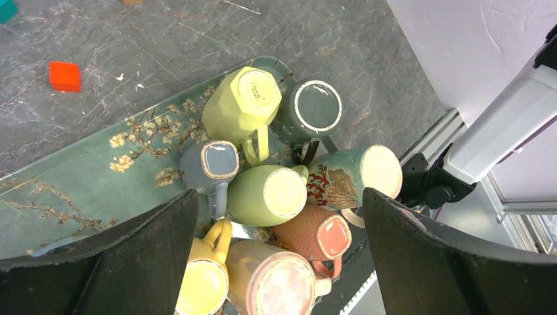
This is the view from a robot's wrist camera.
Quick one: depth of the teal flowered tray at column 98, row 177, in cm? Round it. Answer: Somewhere near 33 cm.
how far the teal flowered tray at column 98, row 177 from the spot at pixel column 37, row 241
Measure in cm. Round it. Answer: About 9 cm.
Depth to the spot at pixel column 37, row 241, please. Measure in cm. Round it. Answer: Roughly 30 cm from the viewpoint.
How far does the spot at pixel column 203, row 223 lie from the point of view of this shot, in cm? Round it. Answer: Estimated at 38 cm.
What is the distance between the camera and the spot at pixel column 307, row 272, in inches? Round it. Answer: About 12 in.
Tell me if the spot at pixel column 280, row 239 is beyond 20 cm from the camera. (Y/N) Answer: Y
